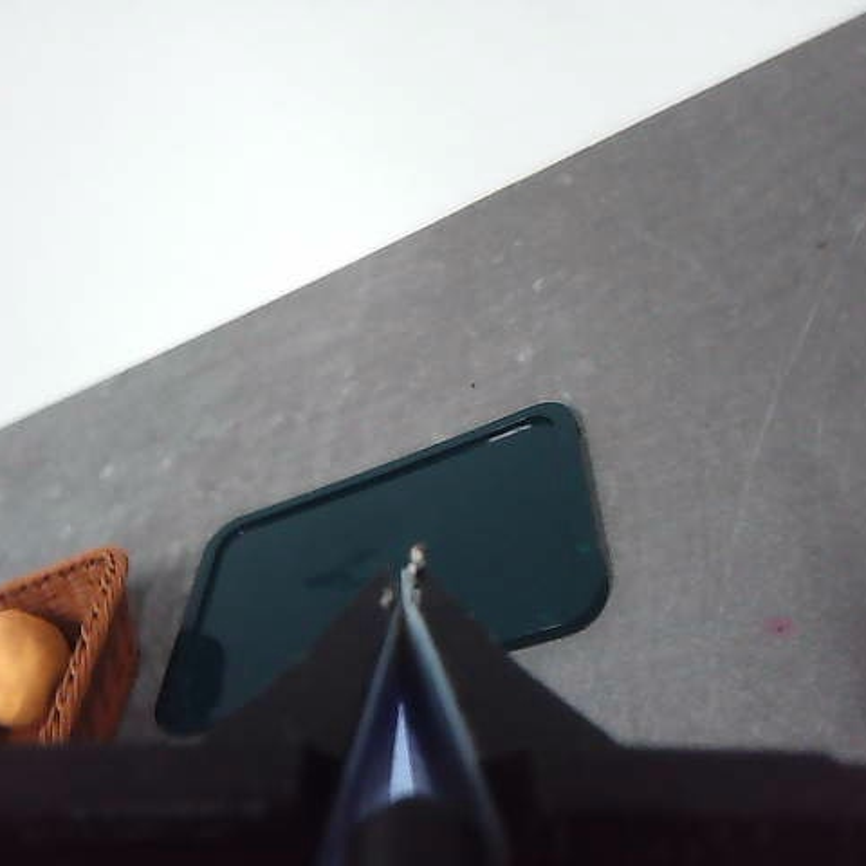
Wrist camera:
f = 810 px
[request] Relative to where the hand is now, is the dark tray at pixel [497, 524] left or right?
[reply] right
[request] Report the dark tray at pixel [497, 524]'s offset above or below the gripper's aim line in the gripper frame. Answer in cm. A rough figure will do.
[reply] 14 cm down
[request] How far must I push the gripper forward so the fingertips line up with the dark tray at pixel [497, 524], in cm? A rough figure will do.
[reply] 29 cm
